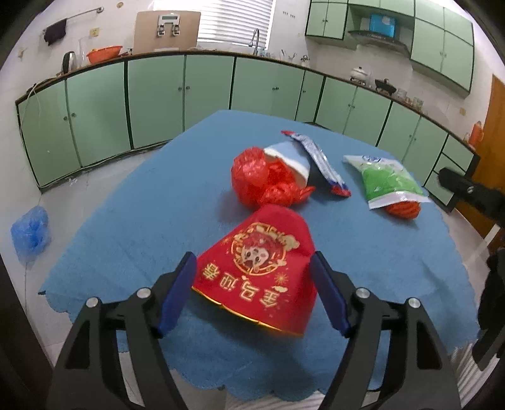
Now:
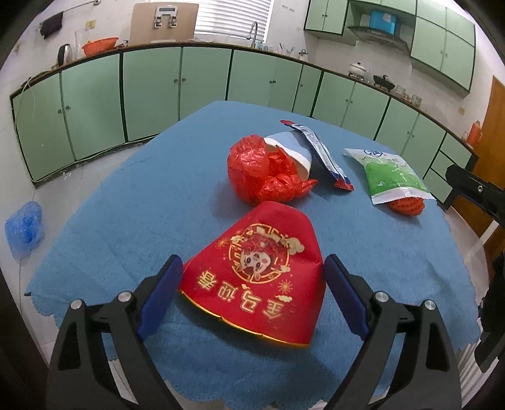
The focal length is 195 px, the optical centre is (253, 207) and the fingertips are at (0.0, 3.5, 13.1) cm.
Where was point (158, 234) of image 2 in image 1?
[168, 238]
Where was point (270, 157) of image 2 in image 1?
[269, 167]
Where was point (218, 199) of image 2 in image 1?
[223, 206]
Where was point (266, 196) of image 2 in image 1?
[267, 203]
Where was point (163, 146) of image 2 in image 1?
[170, 156]
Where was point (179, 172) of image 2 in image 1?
[186, 181]
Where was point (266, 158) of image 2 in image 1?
[266, 168]
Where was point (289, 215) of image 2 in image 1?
[286, 216]
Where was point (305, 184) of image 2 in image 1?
[304, 191]
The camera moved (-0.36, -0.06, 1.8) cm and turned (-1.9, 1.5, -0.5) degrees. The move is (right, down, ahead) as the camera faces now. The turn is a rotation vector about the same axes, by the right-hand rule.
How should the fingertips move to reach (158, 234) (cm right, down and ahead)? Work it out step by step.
Same point in image 1: (168, 238)
Lens distortion: small
Corrected for the turn = (168, 238) rotated by (1.9, -1.5, 0.5) degrees = (162, 231)
Shift in x = 162 - 158 = 4 px, too small to triangulate
Estimated depth ≈ 14.9 cm
Right of the camera ≈ -8.1 cm
Down from the camera ≈ 2.3 cm
Offset = (right, down, depth) - fingertips = (-8.1, 2.3, 14.9) - (0.0, 3.5, 13.1) = (-8.1, -1.2, 1.8) cm
Between the fingers? no
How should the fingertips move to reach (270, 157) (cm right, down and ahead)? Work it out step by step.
Same point in image 1: (269, 167)
Lens distortion: small
Corrected for the turn = (269, 167) rotated by (1.9, -1.5, 0.5) degrees = (264, 160)
Shift in x = 264 - 270 = -6 px, too small to triangulate
Estimated depth ≈ 18.6 cm
Right of the camera = (x - centre x) × depth / focal length = (270 - 253) × 18.6 / 195 = 1.6 cm
Down from the camera = (y - centre y) × depth / focal length = (157 - 207) × 18.6 / 195 = -4.8 cm
Offset = (right, down, depth) - fingertips = (1.6, -4.8, 18.6) - (0.0, 3.5, 13.1) = (1.6, -8.3, 5.5) cm
Between the fingers? no
